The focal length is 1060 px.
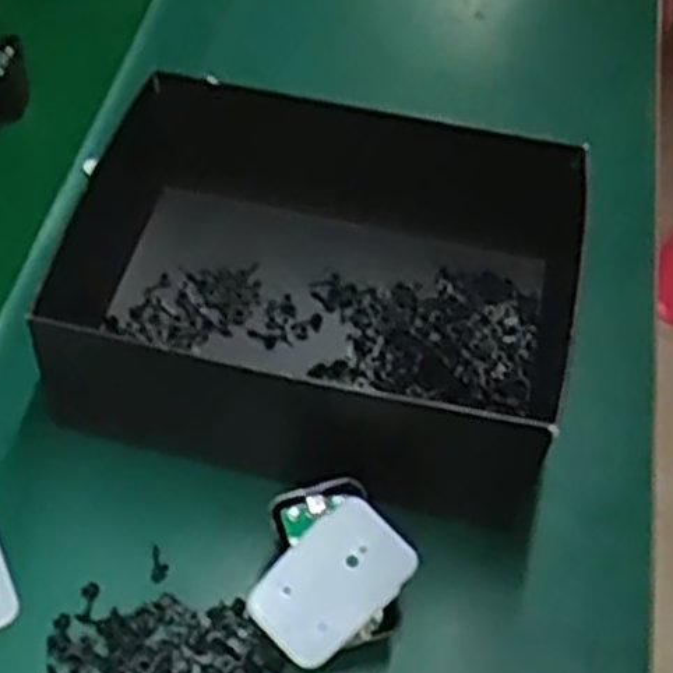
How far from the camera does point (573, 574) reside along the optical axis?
0.498 m

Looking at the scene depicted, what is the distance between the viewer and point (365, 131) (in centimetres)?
57.2

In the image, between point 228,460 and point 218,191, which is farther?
point 218,191

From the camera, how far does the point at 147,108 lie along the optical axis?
59.3 cm

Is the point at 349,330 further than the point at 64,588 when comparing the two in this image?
Yes

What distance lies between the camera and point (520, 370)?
1.825 feet

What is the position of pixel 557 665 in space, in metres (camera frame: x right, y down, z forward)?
(0.097, 0.144, 0.467)

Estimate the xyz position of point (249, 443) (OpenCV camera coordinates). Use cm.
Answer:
(-4.1, 5.0, 49.4)

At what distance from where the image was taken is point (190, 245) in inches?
23.75

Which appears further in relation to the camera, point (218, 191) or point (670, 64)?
point (670, 64)

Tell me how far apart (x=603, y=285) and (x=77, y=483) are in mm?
295

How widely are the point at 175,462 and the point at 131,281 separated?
0.386ft

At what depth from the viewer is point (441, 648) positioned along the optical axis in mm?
467

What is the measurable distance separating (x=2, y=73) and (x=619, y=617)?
1.575ft

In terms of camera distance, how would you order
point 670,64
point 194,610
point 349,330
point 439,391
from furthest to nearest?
point 670,64
point 349,330
point 439,391
point 194,610

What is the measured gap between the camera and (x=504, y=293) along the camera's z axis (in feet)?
1.952

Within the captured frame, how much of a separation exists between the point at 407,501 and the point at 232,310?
15.0cm

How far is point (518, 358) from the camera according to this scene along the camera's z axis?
1.849ft

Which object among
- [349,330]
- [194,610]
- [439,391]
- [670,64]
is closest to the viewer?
[194,610]

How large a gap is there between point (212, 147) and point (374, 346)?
149mm

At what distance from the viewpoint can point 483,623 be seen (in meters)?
0.476

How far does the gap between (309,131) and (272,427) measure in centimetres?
18.2

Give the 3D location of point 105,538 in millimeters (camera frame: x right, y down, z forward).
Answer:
(-107, 94, 484)
